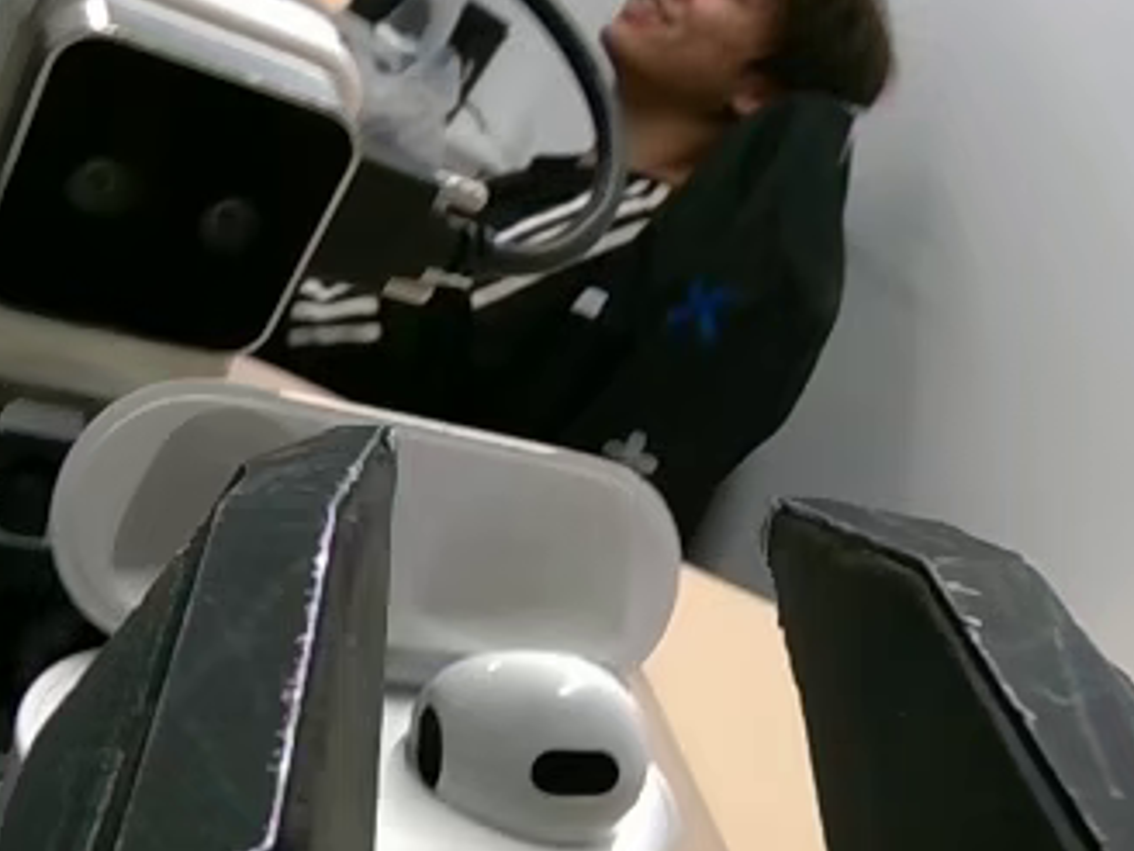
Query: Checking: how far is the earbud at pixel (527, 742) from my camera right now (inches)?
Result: 4.2 in
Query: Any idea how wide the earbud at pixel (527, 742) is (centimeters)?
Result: 1.8 cm
